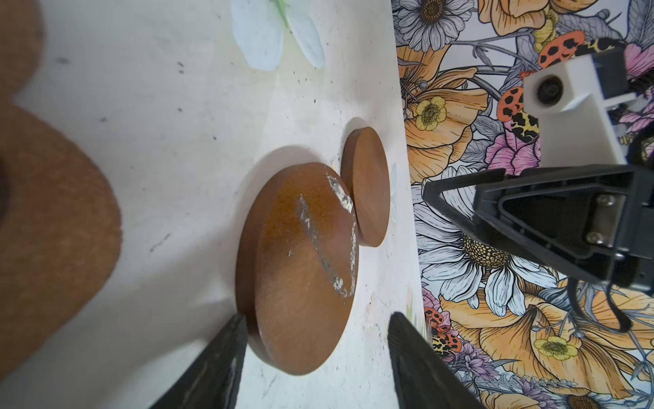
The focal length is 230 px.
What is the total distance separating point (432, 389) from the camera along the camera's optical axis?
0.066 metres

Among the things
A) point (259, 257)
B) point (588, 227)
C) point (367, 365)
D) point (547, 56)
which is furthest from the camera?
point (547, 56)

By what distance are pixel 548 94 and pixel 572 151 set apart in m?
0.043

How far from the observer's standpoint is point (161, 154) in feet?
0.246

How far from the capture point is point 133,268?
6.7cm

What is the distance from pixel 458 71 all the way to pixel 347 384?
1.609 ft

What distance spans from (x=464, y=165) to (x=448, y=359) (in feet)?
1.663

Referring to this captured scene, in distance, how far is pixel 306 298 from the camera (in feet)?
0.397

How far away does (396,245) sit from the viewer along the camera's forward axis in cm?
33.7

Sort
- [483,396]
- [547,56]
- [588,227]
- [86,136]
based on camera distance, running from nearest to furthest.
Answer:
[86,136] < [588,227] < [547,56] < [483,396]

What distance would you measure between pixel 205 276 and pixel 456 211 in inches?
7.89

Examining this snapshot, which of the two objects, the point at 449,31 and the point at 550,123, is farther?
the point at 449,31

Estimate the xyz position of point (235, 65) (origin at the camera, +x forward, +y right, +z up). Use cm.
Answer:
(10.3, -3.7, 5.5)

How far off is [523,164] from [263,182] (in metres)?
0.510

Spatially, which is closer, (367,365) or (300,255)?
(300,255)

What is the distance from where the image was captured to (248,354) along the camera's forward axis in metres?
0.101

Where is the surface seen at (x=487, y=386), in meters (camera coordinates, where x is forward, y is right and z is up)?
(0.601, 0.442, -0.464)

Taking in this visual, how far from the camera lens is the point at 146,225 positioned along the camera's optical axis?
0.230ft

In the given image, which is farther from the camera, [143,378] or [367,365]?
[367,365]

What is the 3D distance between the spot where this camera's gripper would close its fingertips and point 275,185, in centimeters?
6.2

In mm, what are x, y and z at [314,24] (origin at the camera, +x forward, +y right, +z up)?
(163, -3, 115)

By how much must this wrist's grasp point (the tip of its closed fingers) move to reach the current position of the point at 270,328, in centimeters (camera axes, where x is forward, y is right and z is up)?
(0.4, -2.0, -0.2)

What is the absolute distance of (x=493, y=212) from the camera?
0.470 feet

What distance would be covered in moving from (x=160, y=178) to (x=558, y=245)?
0.206 m

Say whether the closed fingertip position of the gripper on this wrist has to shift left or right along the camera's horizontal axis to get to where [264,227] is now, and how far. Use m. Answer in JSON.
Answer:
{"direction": "left", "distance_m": 0.023}

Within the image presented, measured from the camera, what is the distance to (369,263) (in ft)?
0.774

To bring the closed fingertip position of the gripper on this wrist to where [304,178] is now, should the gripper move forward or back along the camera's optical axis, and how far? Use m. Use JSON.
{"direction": "forward", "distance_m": 0.029}
